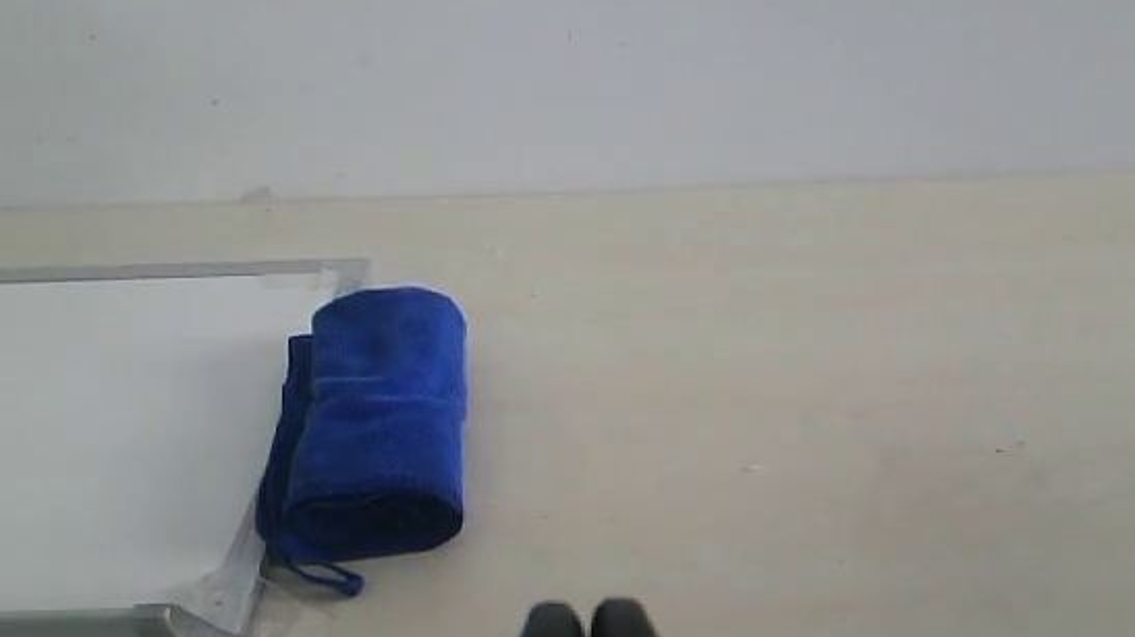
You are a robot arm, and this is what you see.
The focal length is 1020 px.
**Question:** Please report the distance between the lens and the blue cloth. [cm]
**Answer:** 39.6 centimeters

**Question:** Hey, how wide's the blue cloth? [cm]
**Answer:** 8.0 centimeters

